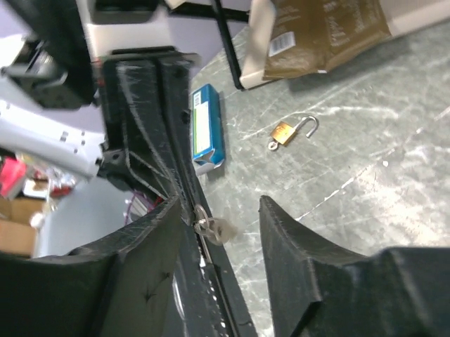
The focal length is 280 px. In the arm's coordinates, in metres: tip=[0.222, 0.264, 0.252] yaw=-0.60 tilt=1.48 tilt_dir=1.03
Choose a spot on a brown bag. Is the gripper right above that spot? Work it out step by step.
Brown bag: at (318, 34)
Spot straight below the gripper: (350, 279)
Gap right in the image ~ 0.050 m (measured in the arm's xy plane; from this camera angle, the point appears left of the landing spot)
Gap up in the image ~ 0.360 m
Image right, in the arm's axes = (cos(yaw), sin(yaw)) = (cos(-0.60), sin(-0.60)) = (0.825, -0.565)
Image up, in the arm's axes = (-sin(yaw), cos(yaw)) = (0.565, 0.825)
Move = gap right * image right + gap up * image up = 0.050 * (0.825, -0.565) + 0.360 * (0.565, 0.825) = (0.245, 0.269) m
Goal = tip + move = (0.222, 0.264) + (0.245, 0.269) = (0.467, 0.533) m
Distance to move = sqrt(0.245**2 + 0.269**2) = 0.364 m
Lined up (within 0.02 m)? 0.364 >= 0.02, so no
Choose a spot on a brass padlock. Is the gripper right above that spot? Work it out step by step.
Brass padlock: at (283, 133)
Spot straight below the gripper: (350, 279)
Gap right in the image ~ -0.049 m
Gap up in the image ~ 0.228 m
Image right, in the arm's axes = (cos(yaw), sin(yaw)) = (cos(-0.60), sin(-0.60)) = (0.825, -0.565)
Image up, in the arm's axes = (-sin(yaw), cos(yaw)) = (0.565, 0.825)
Move = gap right * image right + gap up * image up = -0.049 * (0.825, -0.565) + 0.228 * (0.565, 0.825) = (0.088, 0.216) m
Goal = tip + move = (0.222, 0.264) + (0.088, 0.216) = (0.310, 0.480) m
Distance to move = sqrt(0.088**2 + 0.216**2) = 0.233 m
Lined up (within 0.02 m)? 0.233 >= 0.02, so no
